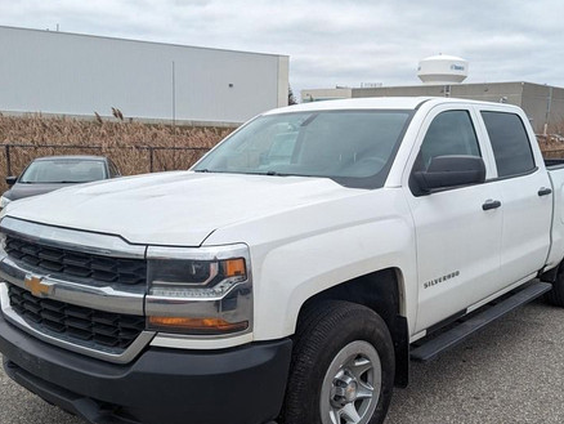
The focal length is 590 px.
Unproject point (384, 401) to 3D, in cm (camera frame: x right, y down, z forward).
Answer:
(57, 105, 318)

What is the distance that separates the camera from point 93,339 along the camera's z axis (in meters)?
2.74

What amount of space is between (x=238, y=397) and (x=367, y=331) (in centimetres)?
83

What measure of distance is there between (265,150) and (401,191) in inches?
51.0

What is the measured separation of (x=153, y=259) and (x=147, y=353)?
0.40m

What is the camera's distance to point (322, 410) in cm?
281

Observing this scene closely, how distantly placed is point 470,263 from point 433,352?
735 mm

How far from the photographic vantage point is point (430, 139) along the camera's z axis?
3.84m

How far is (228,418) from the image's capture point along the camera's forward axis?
246 cm

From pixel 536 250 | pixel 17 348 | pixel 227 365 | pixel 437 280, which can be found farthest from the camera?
pixel 536 250

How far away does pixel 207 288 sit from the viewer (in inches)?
96.1

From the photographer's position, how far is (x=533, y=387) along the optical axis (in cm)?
397

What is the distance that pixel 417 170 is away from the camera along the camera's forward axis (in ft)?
11.7

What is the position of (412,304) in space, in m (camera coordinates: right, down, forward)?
(0.76, 0.54, 3.36)

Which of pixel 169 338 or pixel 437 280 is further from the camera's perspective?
pixel 437 280

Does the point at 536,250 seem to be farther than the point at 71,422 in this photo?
Yes

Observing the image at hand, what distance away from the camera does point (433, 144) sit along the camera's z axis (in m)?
3.85

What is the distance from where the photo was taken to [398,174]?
3.42 m

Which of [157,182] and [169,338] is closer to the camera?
[169,338]

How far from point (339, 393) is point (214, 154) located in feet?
7.71

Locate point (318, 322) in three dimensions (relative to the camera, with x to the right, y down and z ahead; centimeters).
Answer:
(18, 54, 282)

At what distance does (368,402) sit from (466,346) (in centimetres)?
203

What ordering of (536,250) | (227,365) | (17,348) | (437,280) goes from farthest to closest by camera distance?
(536,250) → (437,280) → (17,348) → (227,365)
